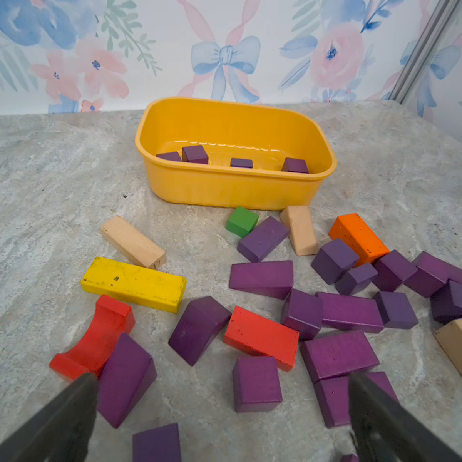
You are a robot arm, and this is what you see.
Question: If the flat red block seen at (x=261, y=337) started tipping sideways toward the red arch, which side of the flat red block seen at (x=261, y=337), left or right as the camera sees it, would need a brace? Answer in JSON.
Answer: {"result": "left"}

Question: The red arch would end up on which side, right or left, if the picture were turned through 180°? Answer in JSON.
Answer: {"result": "right"}

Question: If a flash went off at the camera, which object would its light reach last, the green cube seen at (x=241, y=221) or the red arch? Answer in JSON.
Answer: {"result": "the green cube"}

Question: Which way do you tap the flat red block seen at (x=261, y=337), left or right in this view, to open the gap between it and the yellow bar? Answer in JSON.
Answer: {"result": "right"}

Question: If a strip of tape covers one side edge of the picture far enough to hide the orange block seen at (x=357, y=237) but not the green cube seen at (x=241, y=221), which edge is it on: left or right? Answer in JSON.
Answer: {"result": "right"}

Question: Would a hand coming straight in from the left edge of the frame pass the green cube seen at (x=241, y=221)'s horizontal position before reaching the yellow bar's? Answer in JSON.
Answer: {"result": "no"}

